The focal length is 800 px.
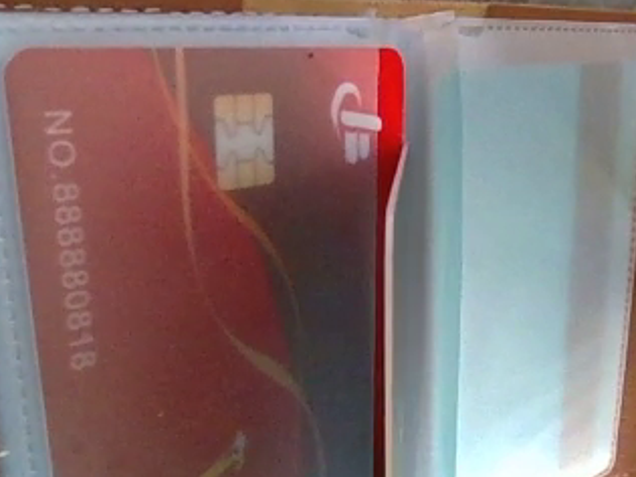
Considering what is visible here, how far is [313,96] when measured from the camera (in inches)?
3.93

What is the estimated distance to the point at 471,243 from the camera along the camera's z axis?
0.414 ft

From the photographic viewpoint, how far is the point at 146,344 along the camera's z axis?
9.1cm

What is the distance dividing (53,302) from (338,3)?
6.1 centimetres

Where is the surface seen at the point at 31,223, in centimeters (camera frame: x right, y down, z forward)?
(-2.8, -0.1, 8.1)

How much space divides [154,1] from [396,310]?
5.4 cm

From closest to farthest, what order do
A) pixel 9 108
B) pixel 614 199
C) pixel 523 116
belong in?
pixel 9 108 → pixel 523 116 → pixel 614 199

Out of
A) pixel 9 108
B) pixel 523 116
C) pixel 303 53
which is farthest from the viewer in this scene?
pixel 523 116

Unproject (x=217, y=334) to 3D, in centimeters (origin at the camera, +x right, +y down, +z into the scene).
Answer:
(-1.2, 1.2, 9.7)

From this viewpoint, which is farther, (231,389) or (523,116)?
(523,116)

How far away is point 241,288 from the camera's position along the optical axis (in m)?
0.098

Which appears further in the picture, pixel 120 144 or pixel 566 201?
pixel 566 201

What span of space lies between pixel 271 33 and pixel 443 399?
0.066 m

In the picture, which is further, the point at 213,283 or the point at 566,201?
the point at 566,201

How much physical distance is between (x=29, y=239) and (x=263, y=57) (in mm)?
33

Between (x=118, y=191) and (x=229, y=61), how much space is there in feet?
0.063

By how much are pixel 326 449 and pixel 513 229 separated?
0.161 ft

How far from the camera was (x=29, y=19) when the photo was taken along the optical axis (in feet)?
0.258

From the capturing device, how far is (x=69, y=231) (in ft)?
0.274

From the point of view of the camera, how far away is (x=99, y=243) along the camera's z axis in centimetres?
8.6

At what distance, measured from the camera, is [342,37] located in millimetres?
102

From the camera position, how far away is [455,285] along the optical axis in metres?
0.125

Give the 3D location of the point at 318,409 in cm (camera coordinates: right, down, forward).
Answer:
(0.0, 2.4, 11.0)
